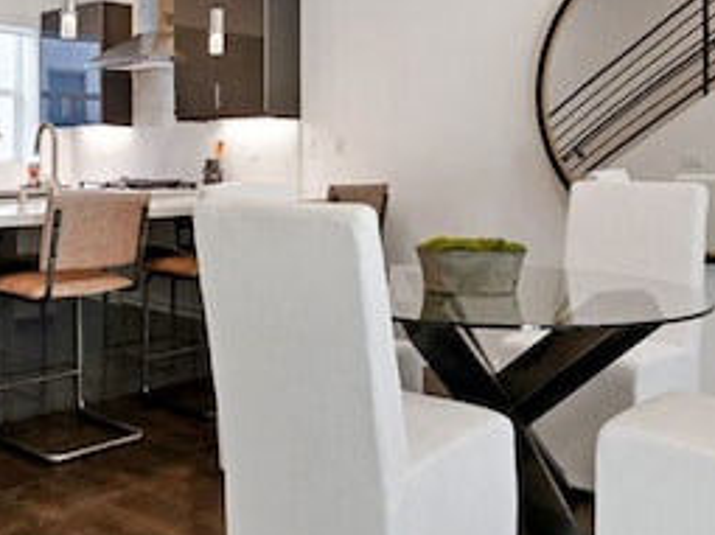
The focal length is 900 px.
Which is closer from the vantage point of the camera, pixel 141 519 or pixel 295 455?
pixel 295 455

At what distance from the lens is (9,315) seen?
396 cm

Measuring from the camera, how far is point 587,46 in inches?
170

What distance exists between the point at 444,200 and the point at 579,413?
1.92m

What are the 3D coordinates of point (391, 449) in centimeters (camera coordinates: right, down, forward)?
(5, 37, 197)

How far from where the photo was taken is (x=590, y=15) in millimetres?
4282

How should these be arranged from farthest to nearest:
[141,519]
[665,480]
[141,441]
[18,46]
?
1. [18,46]
2. [141,441]
3. [141,519]
4. [665,480]

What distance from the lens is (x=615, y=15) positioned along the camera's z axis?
13.9 ft

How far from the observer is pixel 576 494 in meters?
3.29

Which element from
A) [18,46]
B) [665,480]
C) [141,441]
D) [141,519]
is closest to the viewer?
[665,480]

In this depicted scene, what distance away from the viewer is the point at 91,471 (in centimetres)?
323

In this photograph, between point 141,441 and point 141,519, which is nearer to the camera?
point 141,519

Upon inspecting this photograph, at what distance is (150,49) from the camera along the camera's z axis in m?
5.70

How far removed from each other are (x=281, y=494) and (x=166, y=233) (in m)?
2.41

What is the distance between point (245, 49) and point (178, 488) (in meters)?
3.02

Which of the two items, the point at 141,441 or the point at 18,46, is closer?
the point at 141,441

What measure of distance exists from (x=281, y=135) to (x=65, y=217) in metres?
2.51

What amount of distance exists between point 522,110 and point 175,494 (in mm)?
2567

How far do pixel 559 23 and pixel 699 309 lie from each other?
227cm

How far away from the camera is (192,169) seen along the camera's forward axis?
6236mm

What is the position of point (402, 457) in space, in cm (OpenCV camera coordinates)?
(8, 39, 201)

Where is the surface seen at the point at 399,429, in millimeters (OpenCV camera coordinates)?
(73, 330, 2000)

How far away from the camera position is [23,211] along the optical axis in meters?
3.35
